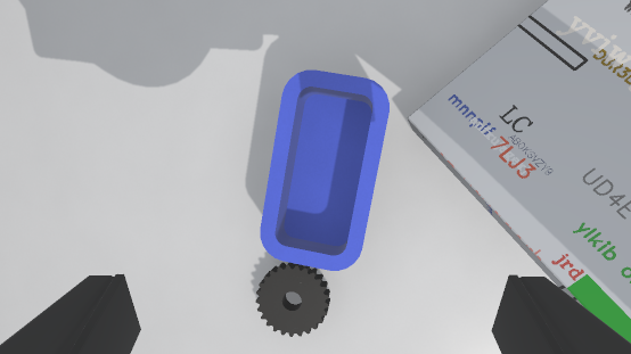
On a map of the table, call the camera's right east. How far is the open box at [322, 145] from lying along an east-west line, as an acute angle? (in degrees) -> 80°
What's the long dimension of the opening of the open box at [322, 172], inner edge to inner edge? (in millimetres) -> 62 mm
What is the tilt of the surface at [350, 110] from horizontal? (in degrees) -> 0°
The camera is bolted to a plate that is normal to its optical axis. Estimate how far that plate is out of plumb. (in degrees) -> 83°
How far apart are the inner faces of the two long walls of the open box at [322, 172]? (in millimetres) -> 29 mm
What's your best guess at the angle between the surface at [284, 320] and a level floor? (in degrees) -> 0°
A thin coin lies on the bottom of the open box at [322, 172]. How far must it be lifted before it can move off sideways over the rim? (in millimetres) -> 19 mm
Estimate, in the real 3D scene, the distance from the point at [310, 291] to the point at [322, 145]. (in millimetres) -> 64 mm
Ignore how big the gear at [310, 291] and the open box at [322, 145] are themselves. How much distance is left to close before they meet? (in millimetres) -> 5 mm
